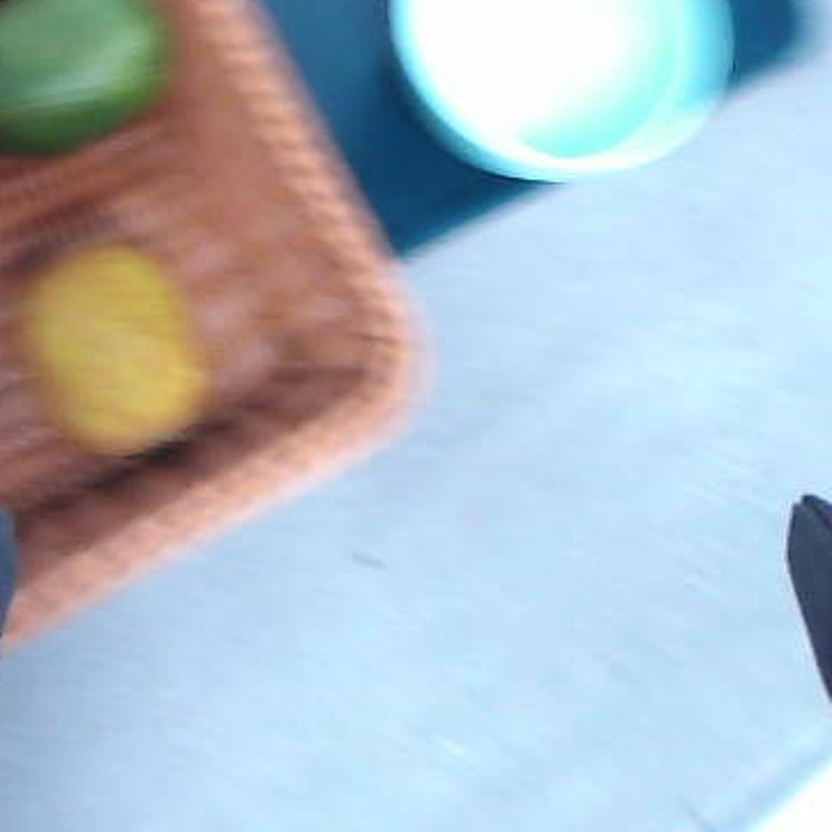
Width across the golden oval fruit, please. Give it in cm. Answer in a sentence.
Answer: It's about 5.2cm across.
